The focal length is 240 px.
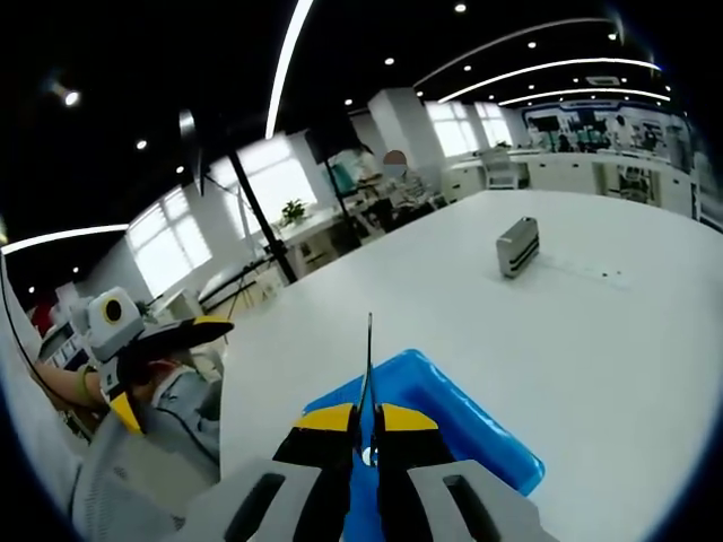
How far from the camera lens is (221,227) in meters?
3.483

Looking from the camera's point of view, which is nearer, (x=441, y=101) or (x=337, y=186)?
(x=337, y=186)

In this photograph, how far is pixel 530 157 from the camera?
1877 mm

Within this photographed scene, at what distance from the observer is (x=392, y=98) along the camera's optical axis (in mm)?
2945

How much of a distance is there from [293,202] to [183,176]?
7.742ft

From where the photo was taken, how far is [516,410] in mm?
161

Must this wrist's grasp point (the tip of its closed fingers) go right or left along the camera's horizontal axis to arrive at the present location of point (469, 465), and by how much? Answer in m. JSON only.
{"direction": "right", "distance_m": 0.026}

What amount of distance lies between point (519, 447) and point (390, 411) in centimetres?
9.1

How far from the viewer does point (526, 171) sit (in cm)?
198.4

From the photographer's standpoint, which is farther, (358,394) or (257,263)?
(257,263)

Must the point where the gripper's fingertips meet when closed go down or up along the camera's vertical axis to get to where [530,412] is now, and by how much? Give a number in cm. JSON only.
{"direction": "down", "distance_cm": 4.7}

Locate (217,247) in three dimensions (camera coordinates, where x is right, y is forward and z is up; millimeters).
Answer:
(-2549, 3522, 714)

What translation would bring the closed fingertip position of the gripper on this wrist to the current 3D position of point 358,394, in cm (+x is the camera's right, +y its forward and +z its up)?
(-1.0, 8.1, -3.6)

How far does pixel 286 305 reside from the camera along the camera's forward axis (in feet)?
1.903

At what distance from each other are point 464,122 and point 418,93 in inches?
64.91

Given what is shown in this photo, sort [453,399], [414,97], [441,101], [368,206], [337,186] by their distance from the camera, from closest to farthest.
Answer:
[453,399]
[337,186]
[368,206]
[414,97]
[441,101]

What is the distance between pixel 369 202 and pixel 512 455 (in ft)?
7.150

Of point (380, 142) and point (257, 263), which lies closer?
point (257, 263)

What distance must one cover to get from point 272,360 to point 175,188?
175.13 inches

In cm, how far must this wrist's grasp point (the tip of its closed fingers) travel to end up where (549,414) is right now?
16.4

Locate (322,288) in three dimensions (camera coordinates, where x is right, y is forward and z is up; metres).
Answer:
(-0.105, 0.586, 0.001)

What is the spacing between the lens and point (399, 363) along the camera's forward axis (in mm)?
212

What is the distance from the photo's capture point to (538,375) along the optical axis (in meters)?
0.178

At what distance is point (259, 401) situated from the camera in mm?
294

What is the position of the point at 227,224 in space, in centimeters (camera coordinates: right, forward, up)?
(-236.2, 351.5, 111.9)

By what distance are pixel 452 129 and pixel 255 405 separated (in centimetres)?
595.9

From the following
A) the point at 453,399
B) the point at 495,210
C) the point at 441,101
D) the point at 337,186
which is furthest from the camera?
the point at 441,101
